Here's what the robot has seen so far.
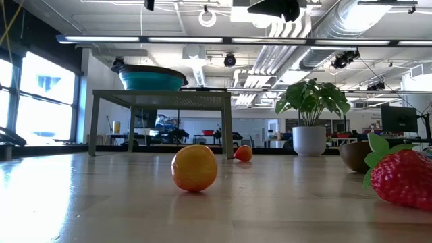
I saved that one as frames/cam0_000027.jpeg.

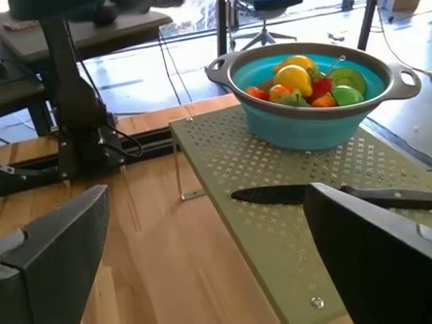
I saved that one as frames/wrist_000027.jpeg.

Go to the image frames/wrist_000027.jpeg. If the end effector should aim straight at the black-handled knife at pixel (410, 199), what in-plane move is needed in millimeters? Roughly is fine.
210 to the right, 113 down
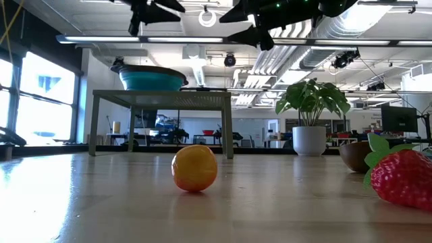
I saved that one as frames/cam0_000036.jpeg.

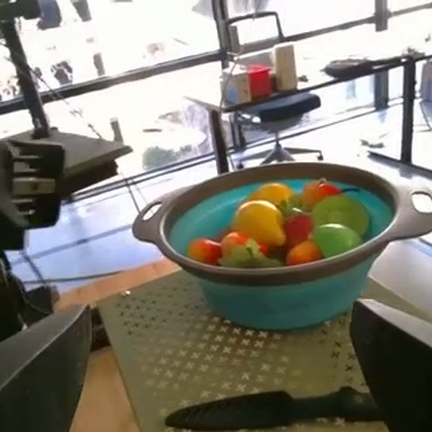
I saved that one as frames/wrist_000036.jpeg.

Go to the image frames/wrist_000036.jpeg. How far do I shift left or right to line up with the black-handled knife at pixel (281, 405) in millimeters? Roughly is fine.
48 to the right
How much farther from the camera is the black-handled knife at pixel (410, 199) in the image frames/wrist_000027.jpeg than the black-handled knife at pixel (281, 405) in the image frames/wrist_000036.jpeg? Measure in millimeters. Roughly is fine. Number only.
43
